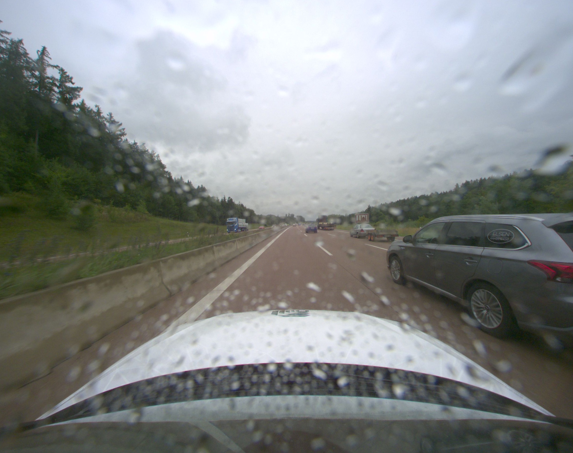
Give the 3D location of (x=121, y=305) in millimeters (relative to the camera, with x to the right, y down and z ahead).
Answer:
(-2711, 1282, 3797)

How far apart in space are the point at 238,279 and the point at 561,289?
5.97 m

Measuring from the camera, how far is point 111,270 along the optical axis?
3.91 m

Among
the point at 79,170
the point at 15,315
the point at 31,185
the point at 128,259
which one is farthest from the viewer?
the point at 79,170

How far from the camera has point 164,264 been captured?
523 cm

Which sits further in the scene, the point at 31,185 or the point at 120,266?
the point at 31,185

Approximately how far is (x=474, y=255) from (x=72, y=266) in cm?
606

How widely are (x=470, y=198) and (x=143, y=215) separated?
75775 millimetres

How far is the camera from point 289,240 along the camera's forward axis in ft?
73.7

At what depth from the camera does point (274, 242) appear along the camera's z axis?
1946cm

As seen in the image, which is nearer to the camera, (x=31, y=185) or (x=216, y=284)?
(x=216, y=284)

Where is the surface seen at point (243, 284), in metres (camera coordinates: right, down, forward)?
(-1.10, 1.47, 5.90)

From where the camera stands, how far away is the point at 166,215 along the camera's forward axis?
6904 cm

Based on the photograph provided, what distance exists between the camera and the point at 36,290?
9.21ft

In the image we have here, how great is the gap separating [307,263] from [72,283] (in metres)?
6.79

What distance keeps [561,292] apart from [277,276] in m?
5.45

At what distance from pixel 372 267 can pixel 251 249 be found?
799cm

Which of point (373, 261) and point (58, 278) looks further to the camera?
point (373, 261)

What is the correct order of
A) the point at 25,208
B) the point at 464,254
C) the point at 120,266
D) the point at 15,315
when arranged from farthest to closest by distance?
the point at 25,208 > the point at 120,266 > the point at 464,254 > the point at 15,315

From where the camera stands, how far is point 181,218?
77713mm

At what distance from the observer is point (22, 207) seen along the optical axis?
1142 inches

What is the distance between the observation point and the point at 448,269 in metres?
3.81

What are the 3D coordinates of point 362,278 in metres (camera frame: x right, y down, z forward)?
(2.10, 1.41, 6.38)
